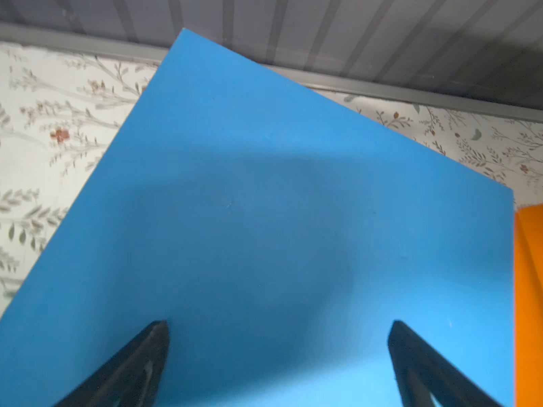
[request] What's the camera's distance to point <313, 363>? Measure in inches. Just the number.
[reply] 4.1
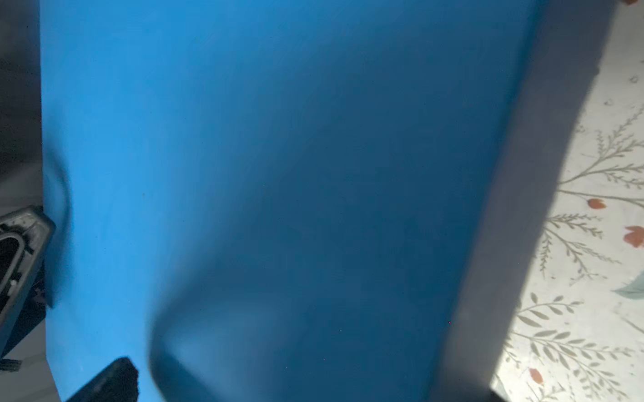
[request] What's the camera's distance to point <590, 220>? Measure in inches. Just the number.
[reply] 8.2
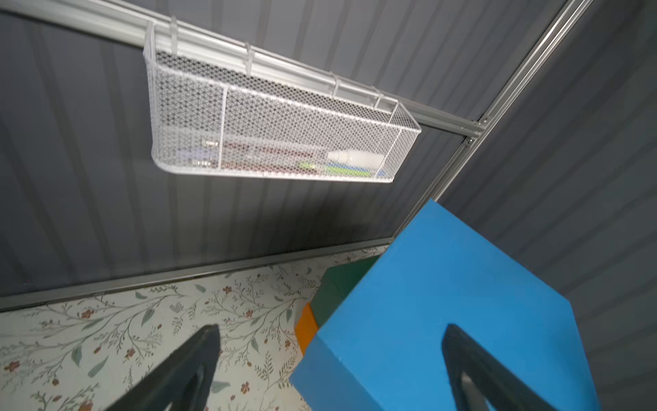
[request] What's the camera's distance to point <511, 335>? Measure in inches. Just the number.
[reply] 10.4
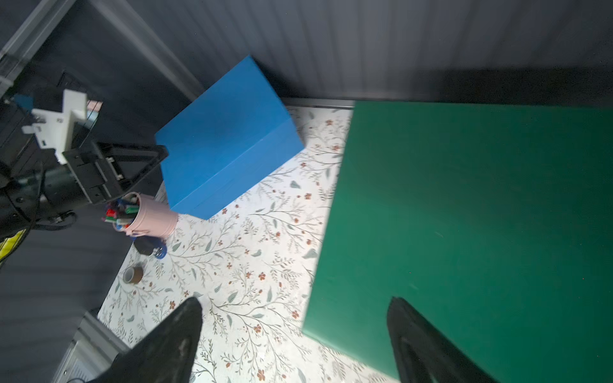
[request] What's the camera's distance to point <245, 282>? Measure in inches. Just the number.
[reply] 19.5
